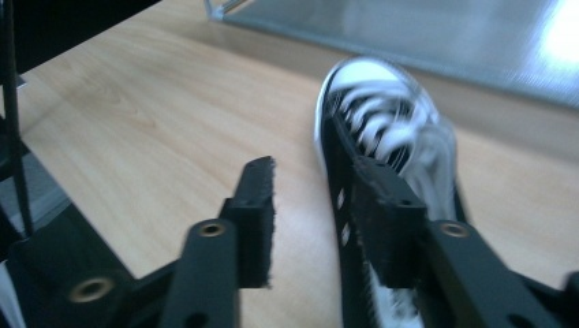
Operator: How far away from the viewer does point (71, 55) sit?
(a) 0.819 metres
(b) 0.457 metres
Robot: b
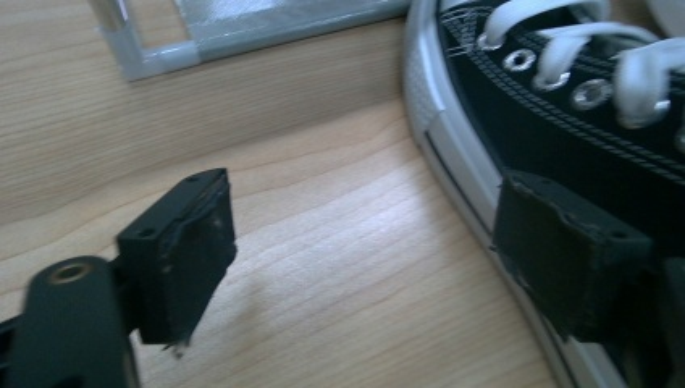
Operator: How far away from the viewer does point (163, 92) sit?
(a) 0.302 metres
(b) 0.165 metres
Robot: b
